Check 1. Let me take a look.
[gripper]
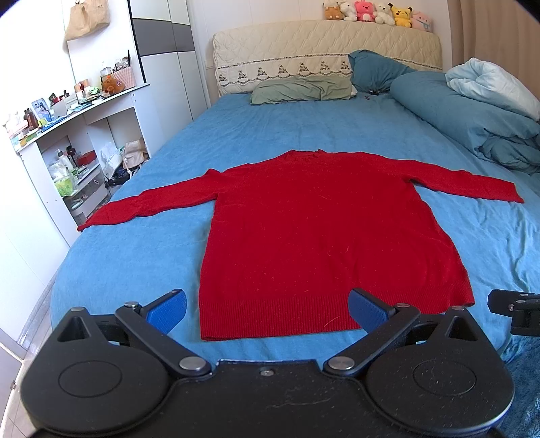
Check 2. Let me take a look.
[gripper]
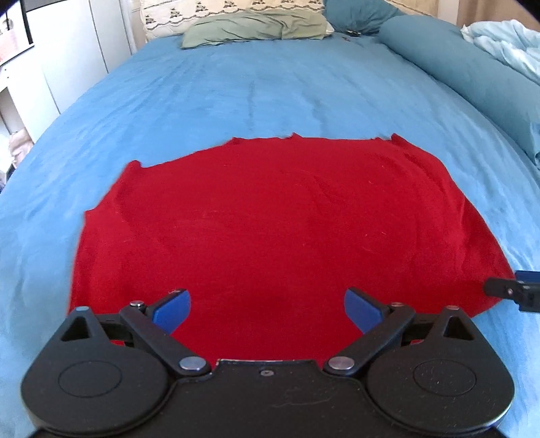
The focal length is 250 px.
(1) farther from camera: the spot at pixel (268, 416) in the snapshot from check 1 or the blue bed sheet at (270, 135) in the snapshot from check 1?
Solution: the blue bed sheet at (270, 135) in the snapshot from check 1
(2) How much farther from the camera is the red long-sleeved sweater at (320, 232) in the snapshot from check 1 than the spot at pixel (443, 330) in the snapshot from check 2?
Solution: 38.2 centimetres
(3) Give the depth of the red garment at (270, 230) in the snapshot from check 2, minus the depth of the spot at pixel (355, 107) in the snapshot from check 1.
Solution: -85.3 centimetres
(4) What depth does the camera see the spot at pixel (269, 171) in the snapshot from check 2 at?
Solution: approximately 28.6 centimetres
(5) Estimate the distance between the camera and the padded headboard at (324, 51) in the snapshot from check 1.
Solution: approximately 139.2 centimetres
